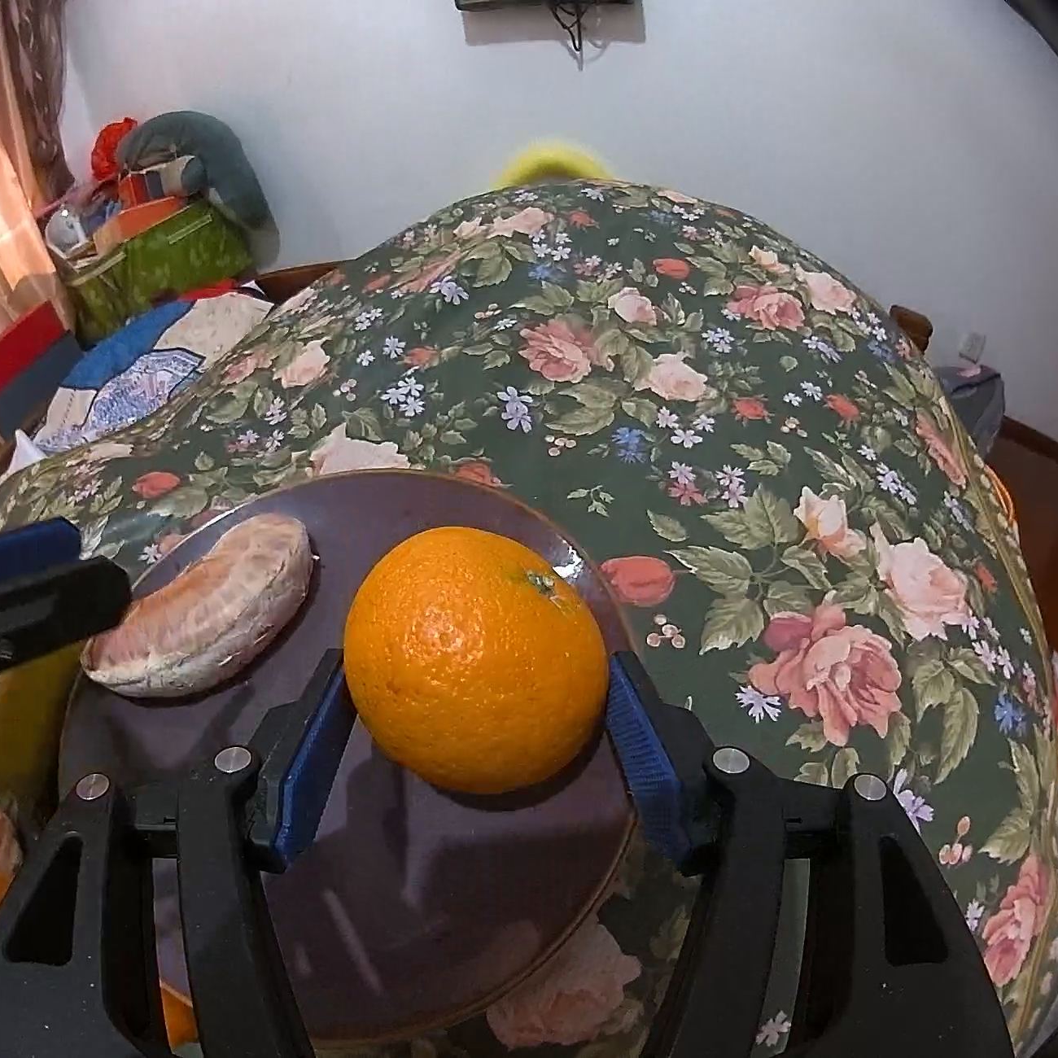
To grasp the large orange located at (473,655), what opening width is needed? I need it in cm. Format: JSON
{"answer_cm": 5.9}
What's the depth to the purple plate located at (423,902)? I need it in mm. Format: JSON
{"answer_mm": 102}
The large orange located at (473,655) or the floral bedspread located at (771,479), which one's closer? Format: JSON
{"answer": "large orange"}
